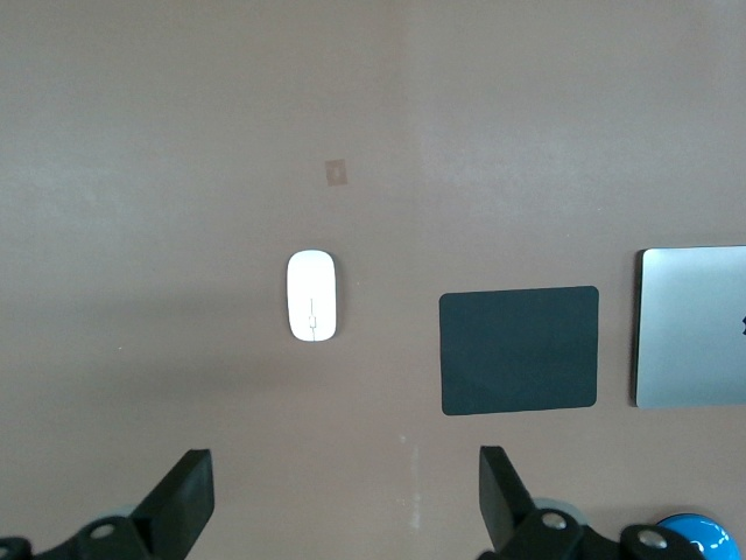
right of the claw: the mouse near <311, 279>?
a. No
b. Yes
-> a
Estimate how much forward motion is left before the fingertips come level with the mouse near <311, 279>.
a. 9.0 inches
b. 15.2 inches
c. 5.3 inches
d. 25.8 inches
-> b
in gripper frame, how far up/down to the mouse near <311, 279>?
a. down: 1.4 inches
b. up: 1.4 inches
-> b
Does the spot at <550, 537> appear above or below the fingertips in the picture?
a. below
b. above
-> a
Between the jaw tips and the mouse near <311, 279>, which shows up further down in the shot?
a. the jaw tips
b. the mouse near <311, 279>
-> a
